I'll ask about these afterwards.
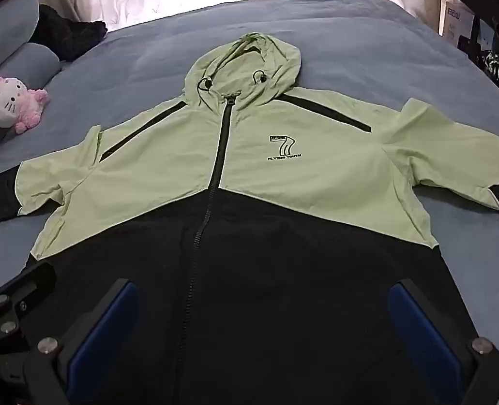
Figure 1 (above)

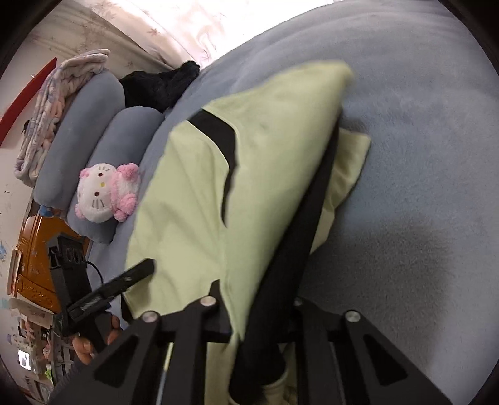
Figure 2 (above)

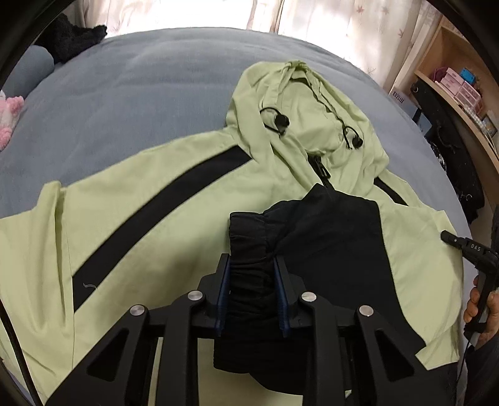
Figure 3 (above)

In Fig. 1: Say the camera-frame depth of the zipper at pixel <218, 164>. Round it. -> ~45cm
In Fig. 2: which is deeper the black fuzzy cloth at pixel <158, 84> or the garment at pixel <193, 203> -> The black fuzzy cloth
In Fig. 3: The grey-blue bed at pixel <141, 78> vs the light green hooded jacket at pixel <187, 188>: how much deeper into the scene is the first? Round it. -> ~9cm
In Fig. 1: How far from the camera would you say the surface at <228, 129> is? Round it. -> ~51cm
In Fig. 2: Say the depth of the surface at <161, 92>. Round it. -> ~66cm
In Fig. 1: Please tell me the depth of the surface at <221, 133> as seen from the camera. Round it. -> ~50cm
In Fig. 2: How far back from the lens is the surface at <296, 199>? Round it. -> ~9cm
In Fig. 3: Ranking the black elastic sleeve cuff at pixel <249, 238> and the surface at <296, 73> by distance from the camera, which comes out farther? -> The surface at <296, 73>
